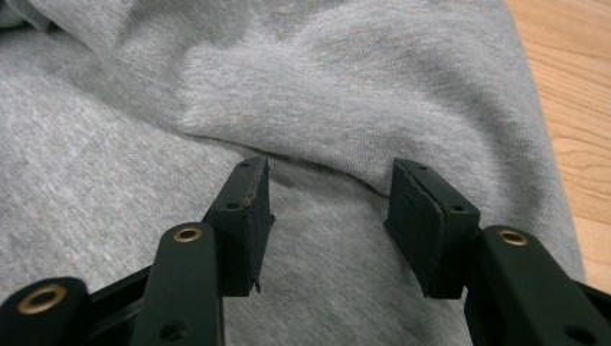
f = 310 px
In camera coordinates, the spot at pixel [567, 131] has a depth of 14.1 cm.
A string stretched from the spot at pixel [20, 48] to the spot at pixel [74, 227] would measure 9.7 cm.
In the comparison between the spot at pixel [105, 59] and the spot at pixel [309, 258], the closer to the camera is the spot at pixel [309, 258].
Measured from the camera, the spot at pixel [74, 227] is 9.3 cm away.
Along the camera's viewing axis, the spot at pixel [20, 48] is 13.5 cm out.
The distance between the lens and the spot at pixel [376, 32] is 12.4 cm.
